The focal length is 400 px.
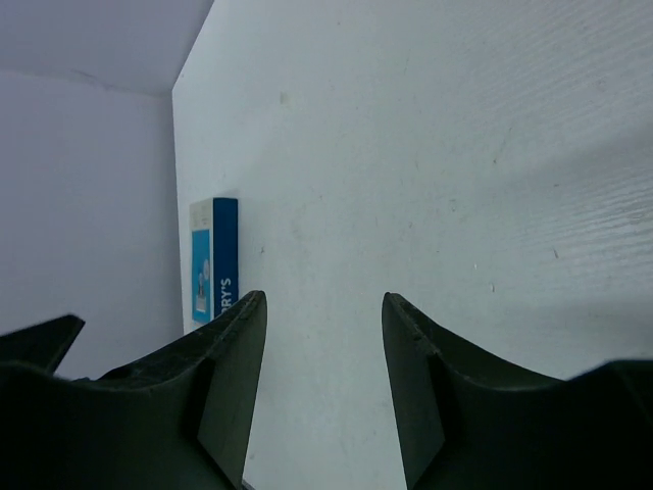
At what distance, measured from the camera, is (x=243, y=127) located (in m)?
0.519

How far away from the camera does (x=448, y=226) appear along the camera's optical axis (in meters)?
0.241

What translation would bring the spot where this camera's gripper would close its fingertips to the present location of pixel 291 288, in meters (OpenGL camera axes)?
(-0.031, -0.027, -0.259)

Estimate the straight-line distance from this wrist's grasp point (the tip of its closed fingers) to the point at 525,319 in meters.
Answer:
0.117

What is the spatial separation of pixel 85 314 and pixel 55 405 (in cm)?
82.1

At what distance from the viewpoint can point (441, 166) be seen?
24.6 cm

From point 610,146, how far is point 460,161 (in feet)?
0.255

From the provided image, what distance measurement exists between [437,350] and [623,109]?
0.148 meters

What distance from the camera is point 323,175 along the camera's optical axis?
1.172ft

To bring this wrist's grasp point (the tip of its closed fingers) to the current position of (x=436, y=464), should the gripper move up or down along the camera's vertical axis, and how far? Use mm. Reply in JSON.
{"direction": "down", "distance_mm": 23}

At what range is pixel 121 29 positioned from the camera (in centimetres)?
66.7

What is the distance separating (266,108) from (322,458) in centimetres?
36.7

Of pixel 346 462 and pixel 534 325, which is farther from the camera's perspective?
pixel 346 462

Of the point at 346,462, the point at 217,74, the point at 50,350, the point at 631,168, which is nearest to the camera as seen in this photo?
the point at 631,168

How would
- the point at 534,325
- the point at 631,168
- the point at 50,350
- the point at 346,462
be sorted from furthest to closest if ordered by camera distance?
the point at 50,350 > the point at 346,462 > the point at 534,325 > the point at 631,168

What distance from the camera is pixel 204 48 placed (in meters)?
0.663

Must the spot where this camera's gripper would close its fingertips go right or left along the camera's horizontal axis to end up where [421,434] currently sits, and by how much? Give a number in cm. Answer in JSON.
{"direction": "right", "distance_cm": 2.4}

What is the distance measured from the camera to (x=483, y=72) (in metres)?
0.220

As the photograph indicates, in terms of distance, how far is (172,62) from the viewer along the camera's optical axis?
773 millimetres

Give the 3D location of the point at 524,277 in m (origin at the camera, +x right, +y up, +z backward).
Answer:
(0.101, -0.017, -0.200)

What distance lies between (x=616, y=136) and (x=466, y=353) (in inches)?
5.53

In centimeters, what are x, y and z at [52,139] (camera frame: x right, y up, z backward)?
(-51.9, 19.9, -75.9)

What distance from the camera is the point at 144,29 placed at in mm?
673

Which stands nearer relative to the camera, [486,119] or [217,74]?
[486,119]

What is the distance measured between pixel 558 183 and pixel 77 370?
812 millimetres

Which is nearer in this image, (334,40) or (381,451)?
(381,451)

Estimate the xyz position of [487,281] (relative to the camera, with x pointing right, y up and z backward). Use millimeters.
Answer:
(89, -21, -219)
